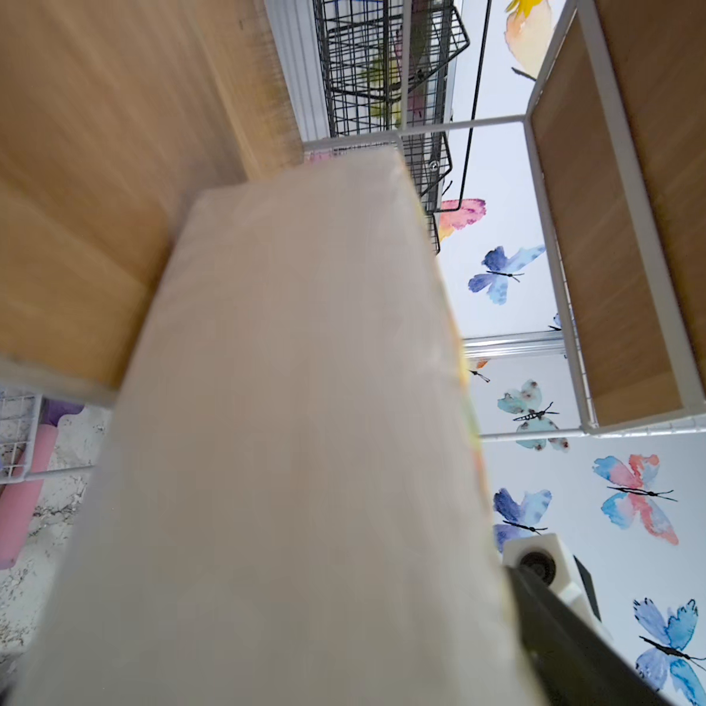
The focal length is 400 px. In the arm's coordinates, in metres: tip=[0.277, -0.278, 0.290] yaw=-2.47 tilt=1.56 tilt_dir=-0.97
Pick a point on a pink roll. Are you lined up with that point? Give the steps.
Pink roll: pixel (14, 507)
Spot straight below the gripper: left of the image
Offset right in the image ≈ 0.124 m
Offset up in the image ≈ 0.144 m
Image right, in the arm's axes = (cos(yaw), sin(yaw)) = (cos(-2.47), sin(-2.47)) = (-0.783, -0.622)
Image up, in the arm's axes = (-sin(yaw), cos(yaw)) = (0.622, -0.783)
Move = offset right * image right + offset up * image up = 0.124 * (-0.783, -0.622) + 0.144 * (0.622, -0.783) = (-0.008, -0.190) m
Target = tip + move = (0.277, -0.278) + (-0.008, -0.190) = (0.269, -0.468) m
Distance to move = sqrt((-0.008)^2 + (-0.190)^2) = 0.190 m
Lined up (within 0.02 m)? 0.190 >= 0.02, so no
